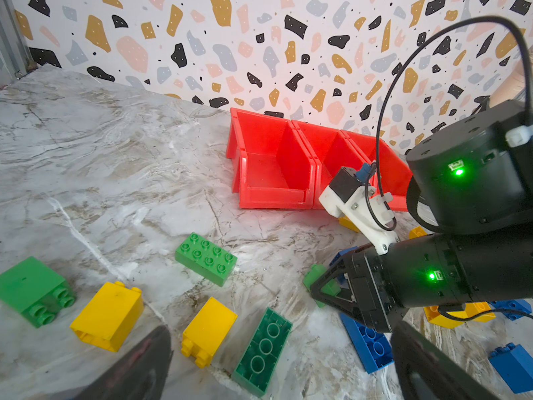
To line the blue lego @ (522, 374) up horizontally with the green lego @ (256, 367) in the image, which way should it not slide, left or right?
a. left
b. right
b
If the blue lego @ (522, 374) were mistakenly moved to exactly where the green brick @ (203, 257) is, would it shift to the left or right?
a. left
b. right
a
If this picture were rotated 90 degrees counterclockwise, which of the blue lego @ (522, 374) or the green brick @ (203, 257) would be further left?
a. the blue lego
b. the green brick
b
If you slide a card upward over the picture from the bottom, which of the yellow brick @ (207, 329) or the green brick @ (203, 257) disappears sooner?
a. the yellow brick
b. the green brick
a
